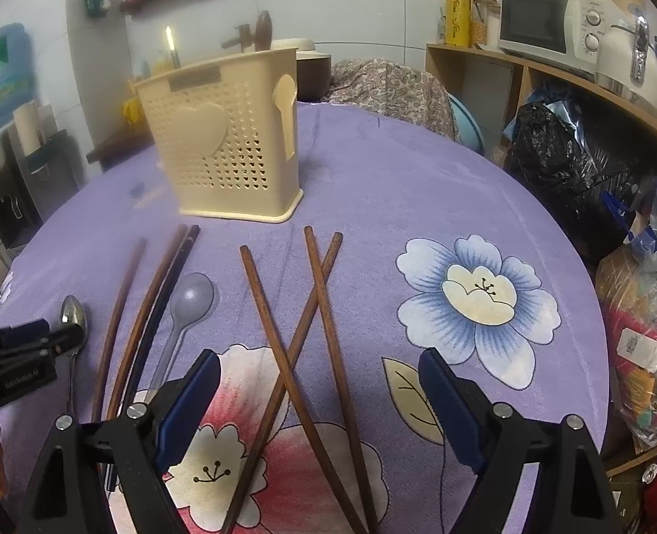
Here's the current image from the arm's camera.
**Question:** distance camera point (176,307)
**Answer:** 186mm.

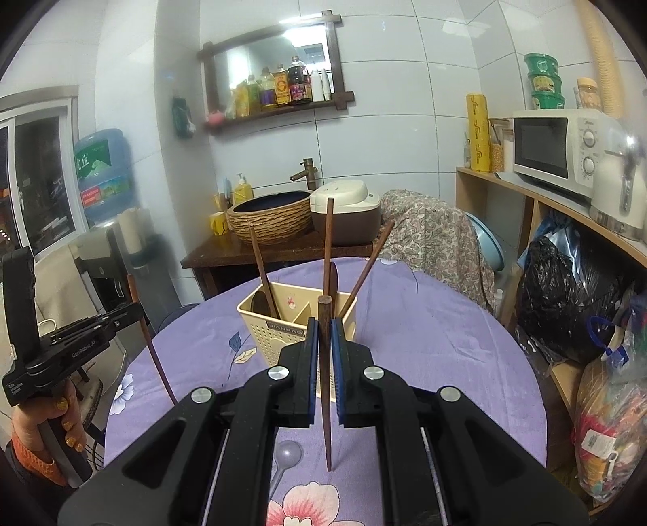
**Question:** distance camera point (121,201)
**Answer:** 776mm.

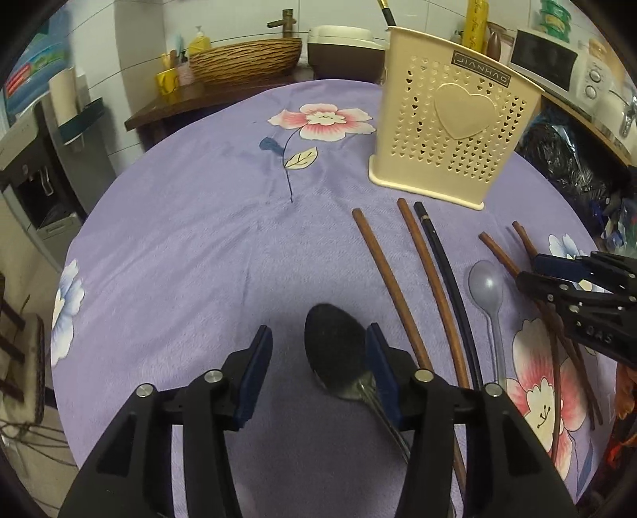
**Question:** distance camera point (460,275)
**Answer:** 167mm.

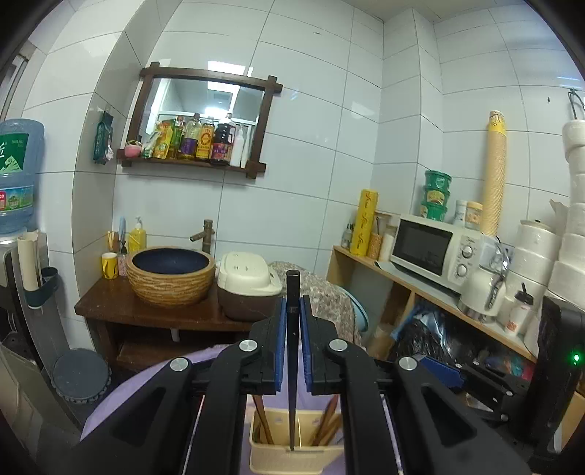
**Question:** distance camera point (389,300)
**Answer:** 1106mm.

